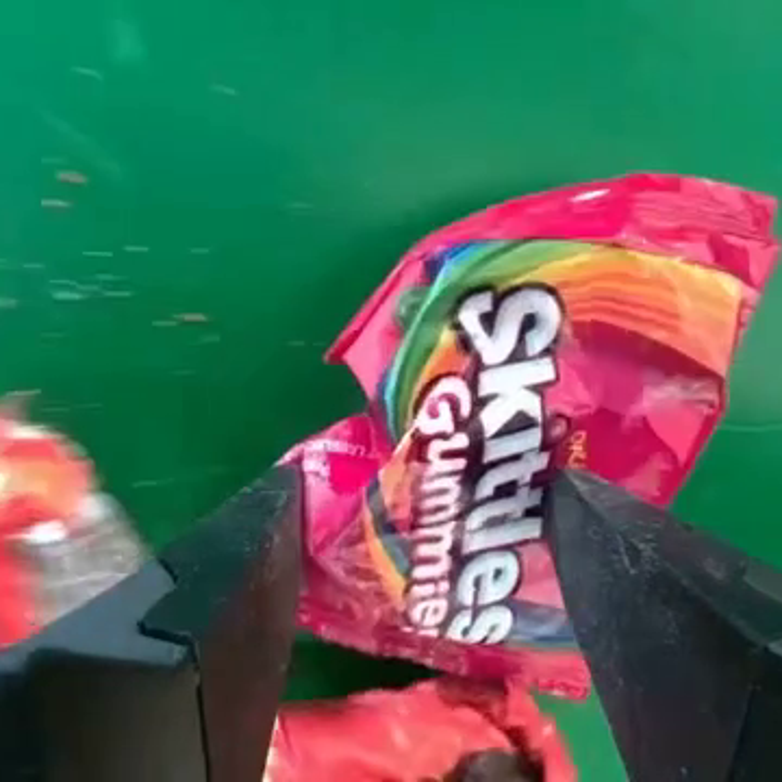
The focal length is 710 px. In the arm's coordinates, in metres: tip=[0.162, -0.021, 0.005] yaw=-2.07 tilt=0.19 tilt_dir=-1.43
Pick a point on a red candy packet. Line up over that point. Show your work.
Red candy packet: pixel (539, 344)
Spot straight below the gripper: (449, 507)
Gap right in the picture ≈ 0.011 m
Gap up in the picture ≈ 0.026 m
Picture right, in the arm's axes = (cos(yaw), sin(yaw)) = (cos(-2.07), sin(-2.07)) = (-0.479, -0.878)
Picture up, in the arm's axes = (-sin(yaw), cos(yaw)) = (0.878, -0.479)
Move = gap right × picture right + gap up × picture up = 0.011 × (-0.479, -0.878) + 0.026 × (0.878, -0.479) = (0.018, -0.022) m
New position = tip + move = (0.162, -0.021) + (0.018, -0.022) = (0.180, -0.043) m
Distance to move = √(0.018² + (-0.022)²) = 0.028 m
Already lined up (within 0.02 m)? 0.028 ≥ 0.02, so no
